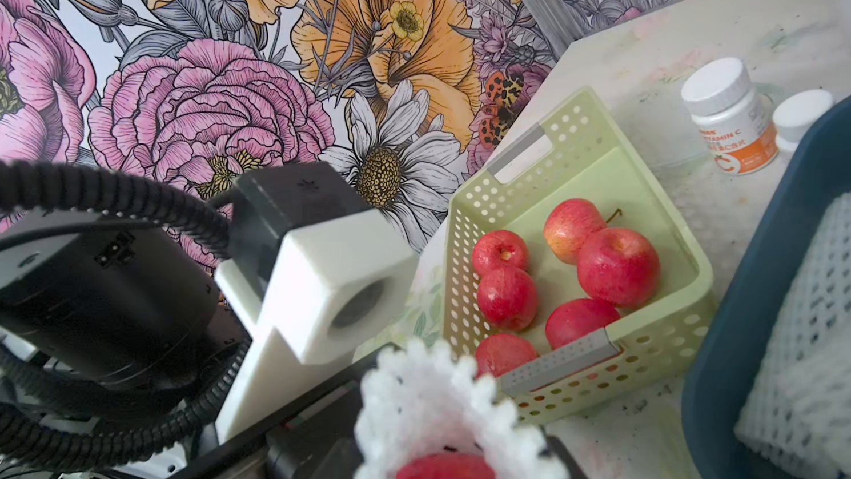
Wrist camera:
How much do the fingers need to go left or right to get in line with the bare red apple at <577, 220>, in cm?
Just about 11.4 centimetres to the right.

How far from the camera would you say the bare red apple at <577, 220> is, in cm?
About 34.3 centimetres.

In the left-right direction, how far is the pale green basket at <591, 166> from the fingers, in cm?
That's 17.1 centimetres to the right.

Report the distance the pale green basket lies ahead of the fingertips along the gripper's heading. (in cm)
38.6 centimetres in the pointing direction.

